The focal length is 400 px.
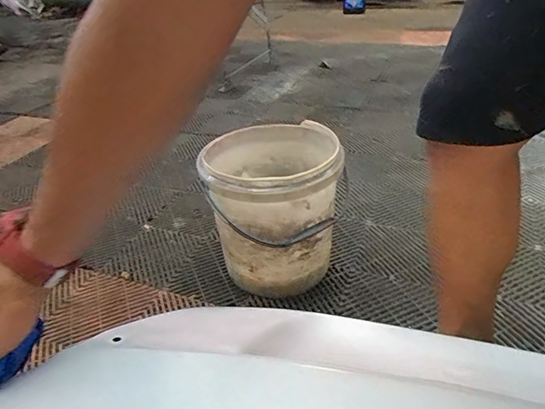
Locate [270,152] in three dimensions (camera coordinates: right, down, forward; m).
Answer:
(-0.005, -0.126, 0.984)

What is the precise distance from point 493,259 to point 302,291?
0.43 meters

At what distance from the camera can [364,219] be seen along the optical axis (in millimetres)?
1140

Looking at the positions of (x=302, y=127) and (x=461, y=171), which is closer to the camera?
(x=461, y=171)

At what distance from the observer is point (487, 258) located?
0.55 m

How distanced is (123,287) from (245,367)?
0.73 metres

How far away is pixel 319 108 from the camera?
6.352 ft

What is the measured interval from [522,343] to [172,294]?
2.392ft

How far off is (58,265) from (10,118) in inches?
79.95

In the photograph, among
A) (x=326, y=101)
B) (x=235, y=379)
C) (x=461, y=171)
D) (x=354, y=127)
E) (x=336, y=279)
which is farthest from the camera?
(x=326, y=101)

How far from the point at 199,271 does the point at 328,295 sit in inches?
12.64

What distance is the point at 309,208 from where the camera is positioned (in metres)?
0.78

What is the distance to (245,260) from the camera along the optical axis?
85.3 cm

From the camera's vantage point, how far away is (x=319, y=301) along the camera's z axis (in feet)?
2.92

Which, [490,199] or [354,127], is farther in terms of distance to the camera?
[354,127]

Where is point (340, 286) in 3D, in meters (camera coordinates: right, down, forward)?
(0.157, 0.188, 0.926)

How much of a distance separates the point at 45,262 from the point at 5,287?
0.115ft

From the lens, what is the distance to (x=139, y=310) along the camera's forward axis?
898 millimetres

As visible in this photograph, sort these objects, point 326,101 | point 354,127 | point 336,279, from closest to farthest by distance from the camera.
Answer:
point 336,279 → point 354,127 → point 326,101

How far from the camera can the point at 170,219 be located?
116.3 centimetres

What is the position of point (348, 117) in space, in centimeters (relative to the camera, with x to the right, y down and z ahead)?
(32.9, -37.6, 174.2)

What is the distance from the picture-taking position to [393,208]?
46.87 inches

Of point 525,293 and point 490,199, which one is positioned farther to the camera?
point 525,293
